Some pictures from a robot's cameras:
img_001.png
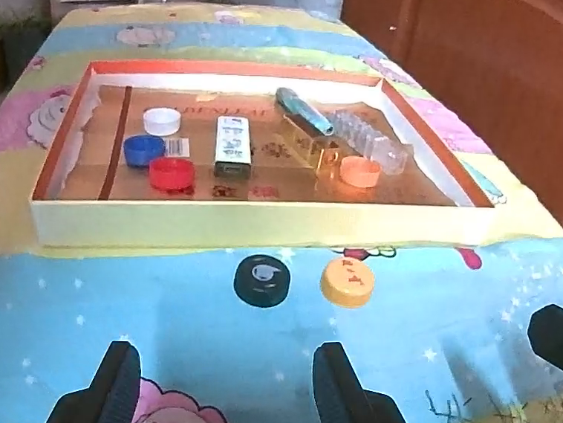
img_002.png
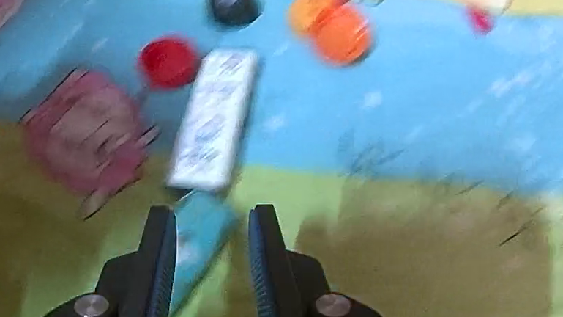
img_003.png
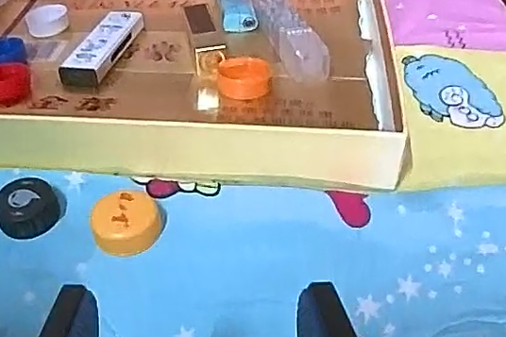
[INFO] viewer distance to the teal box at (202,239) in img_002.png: 164 millimeters
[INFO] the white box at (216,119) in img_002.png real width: 29 millimeters
